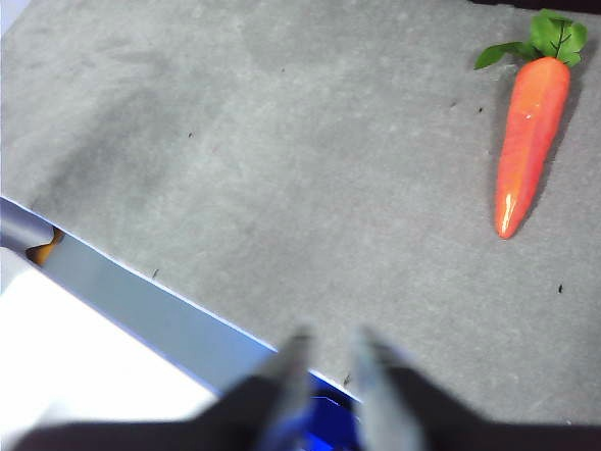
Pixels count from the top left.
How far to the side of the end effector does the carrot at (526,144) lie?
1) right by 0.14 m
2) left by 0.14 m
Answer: 1)
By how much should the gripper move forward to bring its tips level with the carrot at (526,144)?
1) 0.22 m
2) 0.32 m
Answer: 1)
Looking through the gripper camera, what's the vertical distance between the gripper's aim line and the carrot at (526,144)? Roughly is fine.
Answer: up by 0.02 m
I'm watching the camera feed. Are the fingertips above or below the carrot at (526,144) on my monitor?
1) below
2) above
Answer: 1)
